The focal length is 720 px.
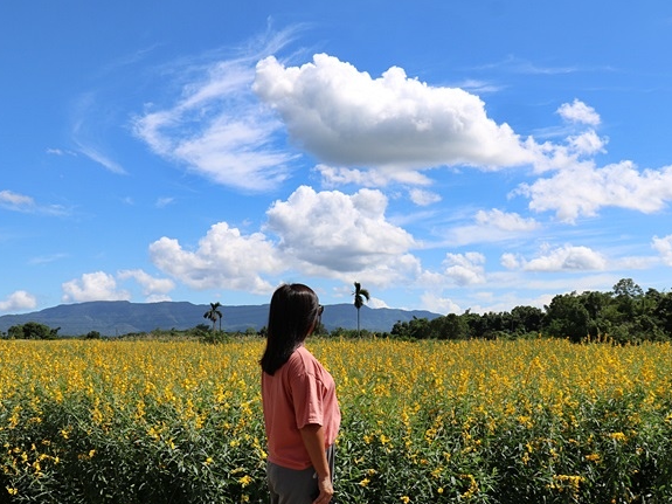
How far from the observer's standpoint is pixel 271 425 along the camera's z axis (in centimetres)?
363

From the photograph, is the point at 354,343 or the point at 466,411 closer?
the point at 466,411

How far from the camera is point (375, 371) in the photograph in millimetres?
8239

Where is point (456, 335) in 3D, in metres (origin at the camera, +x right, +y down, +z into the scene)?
(5.22, 3.61, 31.10)

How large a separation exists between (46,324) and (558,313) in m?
24.0

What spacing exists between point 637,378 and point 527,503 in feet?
8.83

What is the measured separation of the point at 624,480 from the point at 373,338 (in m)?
10.4

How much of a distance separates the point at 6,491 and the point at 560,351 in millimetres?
9211

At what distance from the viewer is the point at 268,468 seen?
12.2 ft

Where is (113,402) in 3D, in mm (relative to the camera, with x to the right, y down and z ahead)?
(-1665, 1133, 5370)

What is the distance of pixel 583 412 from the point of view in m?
5.84

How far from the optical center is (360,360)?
9534 millimetres

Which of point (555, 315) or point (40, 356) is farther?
point (555, 315)

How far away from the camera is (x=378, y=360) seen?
366 inches

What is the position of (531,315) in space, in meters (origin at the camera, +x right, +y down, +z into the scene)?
(8.98, 2.92, 33.00)

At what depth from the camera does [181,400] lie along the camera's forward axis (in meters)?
5.11

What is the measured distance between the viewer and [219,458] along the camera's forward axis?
4.46 metres

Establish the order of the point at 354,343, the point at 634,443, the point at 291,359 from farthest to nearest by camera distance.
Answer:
the point at 354,343
the point at 634,443
the point at 291,359

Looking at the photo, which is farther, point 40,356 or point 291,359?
point 40,356

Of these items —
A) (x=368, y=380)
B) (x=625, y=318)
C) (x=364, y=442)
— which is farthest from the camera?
(x=625, y=318)

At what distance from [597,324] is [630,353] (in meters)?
12.2

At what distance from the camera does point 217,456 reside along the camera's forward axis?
14.7 feet

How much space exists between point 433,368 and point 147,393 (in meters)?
3.66
